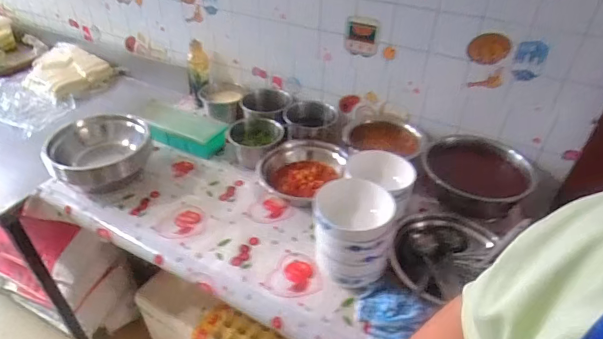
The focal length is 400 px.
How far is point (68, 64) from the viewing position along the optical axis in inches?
57.74

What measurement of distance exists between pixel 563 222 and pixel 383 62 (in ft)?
2.577

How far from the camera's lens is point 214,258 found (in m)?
0.872

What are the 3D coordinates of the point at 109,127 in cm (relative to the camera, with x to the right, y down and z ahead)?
(-51.2, -11.2, 105.9)

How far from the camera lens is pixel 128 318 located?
144.2cm

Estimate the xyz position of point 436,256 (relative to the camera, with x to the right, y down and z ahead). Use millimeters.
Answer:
(281, 182, 825)

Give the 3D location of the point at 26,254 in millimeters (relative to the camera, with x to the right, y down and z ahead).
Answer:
(-747, 232, 1083)

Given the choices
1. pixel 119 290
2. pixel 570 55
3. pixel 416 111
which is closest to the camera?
pixel 570 55

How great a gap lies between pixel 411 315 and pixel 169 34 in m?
1.153

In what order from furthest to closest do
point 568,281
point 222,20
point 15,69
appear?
point 15,69
point 222,20
point 568,281

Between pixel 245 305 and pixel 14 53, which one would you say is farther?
pixel 14 53

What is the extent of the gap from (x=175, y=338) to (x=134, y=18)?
109.2 cm

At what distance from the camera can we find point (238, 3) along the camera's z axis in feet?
3.610

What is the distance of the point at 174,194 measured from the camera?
1023 mm

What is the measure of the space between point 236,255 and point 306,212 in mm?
195

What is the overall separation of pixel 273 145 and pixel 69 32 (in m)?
1.110

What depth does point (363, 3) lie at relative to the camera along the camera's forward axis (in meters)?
0.915

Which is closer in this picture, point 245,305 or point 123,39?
point 245,305

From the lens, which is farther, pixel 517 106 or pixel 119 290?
pixel 119 290

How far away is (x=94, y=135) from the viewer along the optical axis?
3.442ft

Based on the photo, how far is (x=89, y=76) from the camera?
1.445 m

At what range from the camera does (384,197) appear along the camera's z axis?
31.45 inches

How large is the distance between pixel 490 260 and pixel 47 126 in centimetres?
128.7
